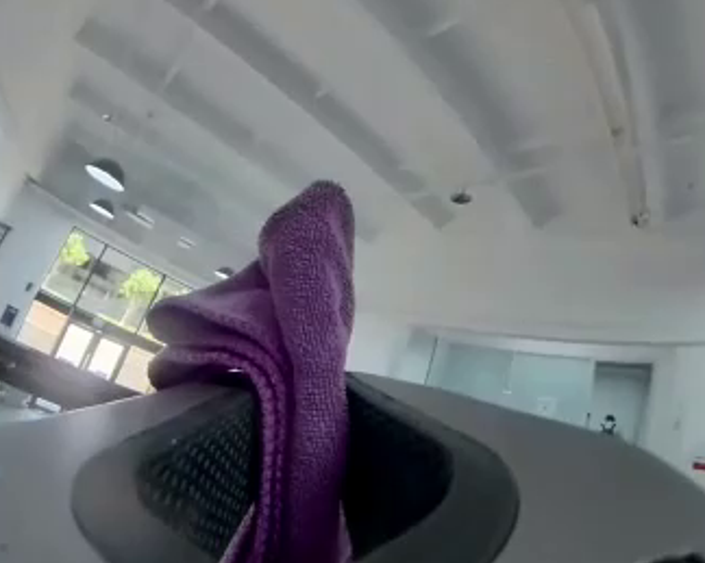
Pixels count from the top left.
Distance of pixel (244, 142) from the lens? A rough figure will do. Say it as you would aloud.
four hundred thirty-eight centimetres
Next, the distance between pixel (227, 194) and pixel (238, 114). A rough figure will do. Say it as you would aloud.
two hundred sixteen centimetres
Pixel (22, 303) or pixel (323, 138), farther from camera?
pixel (22, 303)
